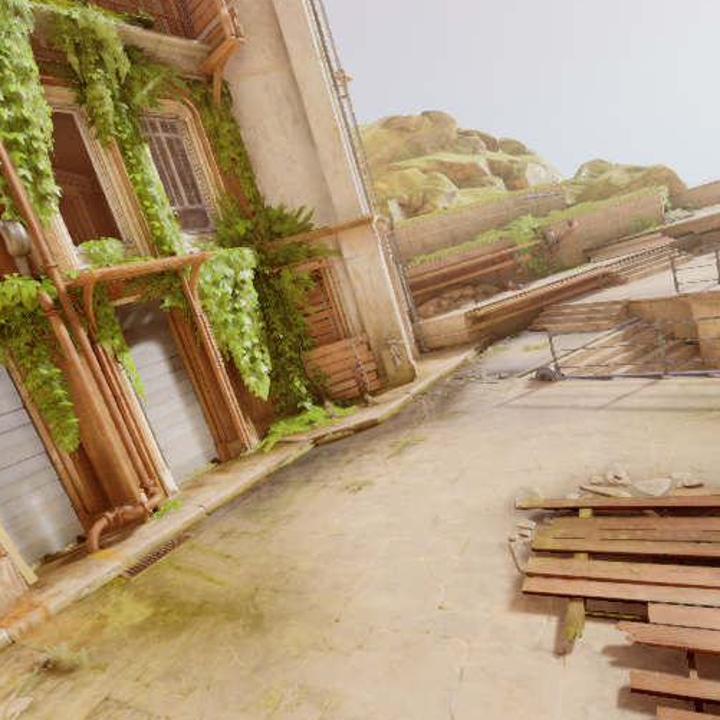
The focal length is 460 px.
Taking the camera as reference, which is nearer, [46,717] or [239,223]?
[46,717]

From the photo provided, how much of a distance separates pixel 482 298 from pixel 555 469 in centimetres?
1175

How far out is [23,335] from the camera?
7811 millimetres

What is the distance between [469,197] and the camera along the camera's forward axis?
2353 cm

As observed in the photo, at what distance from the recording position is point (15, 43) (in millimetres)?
8093

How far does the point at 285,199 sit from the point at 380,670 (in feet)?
35.4

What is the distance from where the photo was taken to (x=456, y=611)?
4.21 metres

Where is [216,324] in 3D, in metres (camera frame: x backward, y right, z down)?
(-10.52, -3.21, -0.78)

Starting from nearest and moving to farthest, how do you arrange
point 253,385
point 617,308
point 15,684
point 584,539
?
point 584,539 < point 15,684 < point 253,385 < point 617,308

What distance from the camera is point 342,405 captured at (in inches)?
479

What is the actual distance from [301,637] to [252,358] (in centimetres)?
738

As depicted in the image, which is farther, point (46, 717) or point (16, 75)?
point (16, 75)

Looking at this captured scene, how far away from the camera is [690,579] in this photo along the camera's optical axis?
359 centimetres

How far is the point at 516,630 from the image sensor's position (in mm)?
3787

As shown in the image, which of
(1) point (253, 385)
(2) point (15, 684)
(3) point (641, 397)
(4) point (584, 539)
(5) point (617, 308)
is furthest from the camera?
(5) point (617, 308)

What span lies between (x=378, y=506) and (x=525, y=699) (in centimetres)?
361

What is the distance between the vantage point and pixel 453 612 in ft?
13.8

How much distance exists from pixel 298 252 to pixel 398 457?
627cm

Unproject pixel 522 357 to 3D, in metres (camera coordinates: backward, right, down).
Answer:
(-12.42, 4.45, -0.06)

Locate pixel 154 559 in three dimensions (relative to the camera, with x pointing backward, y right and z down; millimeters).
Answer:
(-7152, -3187, 3122)

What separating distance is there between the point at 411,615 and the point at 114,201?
9599 mm

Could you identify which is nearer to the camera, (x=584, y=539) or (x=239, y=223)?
(x=584, y=539)

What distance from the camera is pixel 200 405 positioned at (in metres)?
10.5
